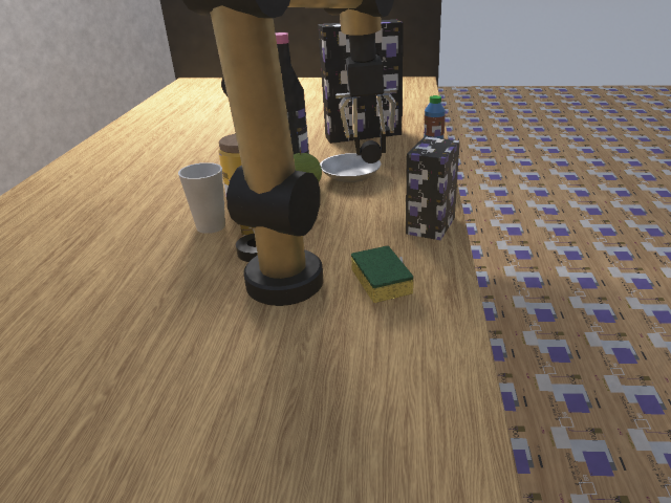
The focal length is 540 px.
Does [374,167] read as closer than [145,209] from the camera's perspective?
No

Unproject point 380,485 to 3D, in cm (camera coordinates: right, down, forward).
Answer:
(4.5, 23.6, 54.5)

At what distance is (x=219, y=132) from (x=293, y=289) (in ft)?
2.877

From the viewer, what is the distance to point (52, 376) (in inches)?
28.27

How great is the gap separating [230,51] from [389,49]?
2.607 feet

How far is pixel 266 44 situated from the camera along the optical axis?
2.125 ft

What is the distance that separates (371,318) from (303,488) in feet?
0.934

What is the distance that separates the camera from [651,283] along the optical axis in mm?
2308

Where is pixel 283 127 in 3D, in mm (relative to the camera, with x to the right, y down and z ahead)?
(-67, -161, 712)

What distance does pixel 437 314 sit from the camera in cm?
77.7

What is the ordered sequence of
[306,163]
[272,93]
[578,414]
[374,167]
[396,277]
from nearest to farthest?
[272,93], [396,277], [306,163], [374,167], [578,414]

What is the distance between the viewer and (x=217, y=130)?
61.54 inches

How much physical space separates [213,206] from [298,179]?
1.026ft

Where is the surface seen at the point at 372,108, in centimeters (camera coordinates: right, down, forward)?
(9.7, -37.3, 141.0)

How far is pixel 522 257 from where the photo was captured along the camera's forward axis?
8.380 feet

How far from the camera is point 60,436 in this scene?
0.632m

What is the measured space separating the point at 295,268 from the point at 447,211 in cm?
31.3

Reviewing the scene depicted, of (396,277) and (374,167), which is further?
(374,167)

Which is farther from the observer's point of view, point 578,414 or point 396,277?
point 578,414

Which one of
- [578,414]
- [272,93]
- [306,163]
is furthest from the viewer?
[578,414]

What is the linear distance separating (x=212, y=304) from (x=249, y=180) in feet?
0.677

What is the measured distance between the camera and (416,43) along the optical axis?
196.9 centimetres

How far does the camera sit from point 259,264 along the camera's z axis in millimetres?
837
